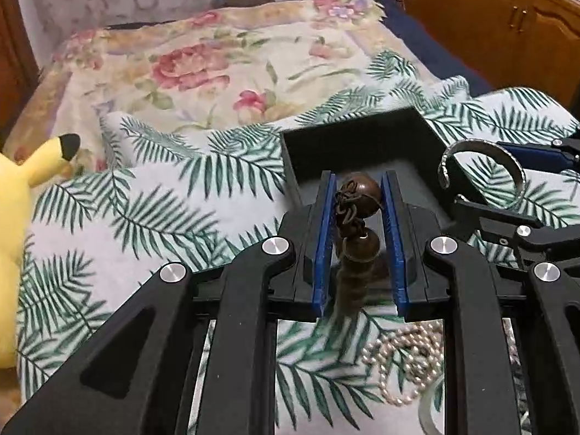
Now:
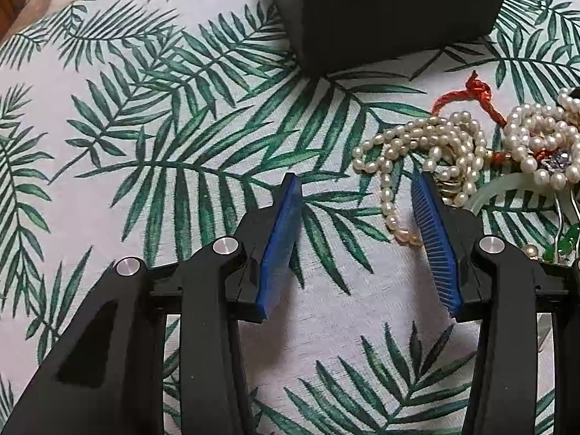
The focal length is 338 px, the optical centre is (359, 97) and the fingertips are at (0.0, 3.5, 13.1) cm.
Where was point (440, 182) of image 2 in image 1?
[416, 370]
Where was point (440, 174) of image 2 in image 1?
[416, 366]
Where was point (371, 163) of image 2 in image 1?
[372, 358]
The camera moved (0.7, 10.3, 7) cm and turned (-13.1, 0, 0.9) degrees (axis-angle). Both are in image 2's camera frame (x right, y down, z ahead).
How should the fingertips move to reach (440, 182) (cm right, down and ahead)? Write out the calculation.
Same point in image 1: (416, 370)
Lens distortion: too large to triangulate
Estimated depth ≈ 13.6 cm
Right of the camera ≈ 3.4 cm
Down from the camera ≈ 3.6 cm
From the fingertips = (right, down, depth) - fingertips = (3.4, 3.6, 13.6) - (0.0, 3.5, 13.1) = (3.4, 0.1, 0.5) cm
Between the fingers? maybe
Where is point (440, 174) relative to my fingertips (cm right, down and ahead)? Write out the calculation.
Same point in image 1: (416, 366)
Lens distortion: too large to triangulate
Estimated depth ≈ 13.7 cm
Right of the camera = (x - centre x) · depth / focal length = (440 - 359) · 13.7 / 338 = 3.3 cm
Down from the camera = (y - centre y) · depth / focal length = (174 - 97) · 13.7 / 338 = 3.1 cm
From the fingertips = (right, down, depth) - fingertips = (3.3, 3.1, 13.7) - (0.0, 3.5, 13.1) = (3.3, -0.4, 0.6) cm
Between the fingers? maybe
